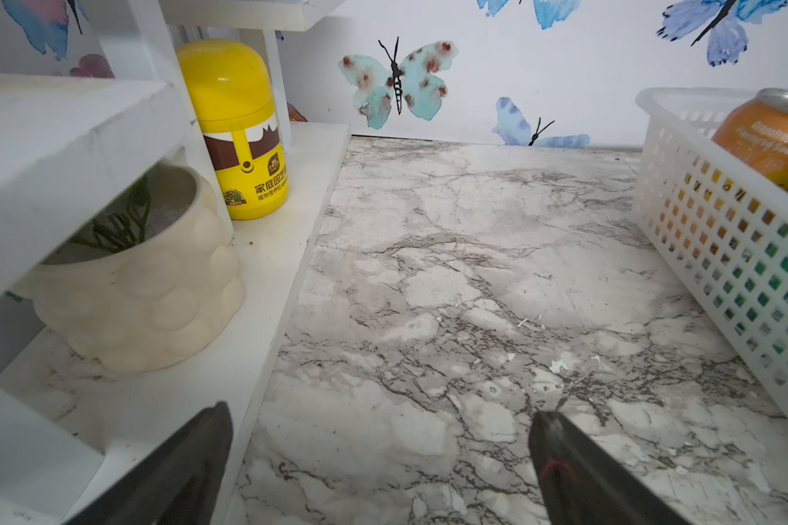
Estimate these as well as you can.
Is the basket @ (750, 249) found on the right side of the jaws from the camera's view? Write 1 for yes and 0 for no. 1
lateral/vertical alignment correction for the yellow bottle @ (224, 68)
(in cm) Reply in plain English. 11 centimetres left and 9 centimetres up should do it.
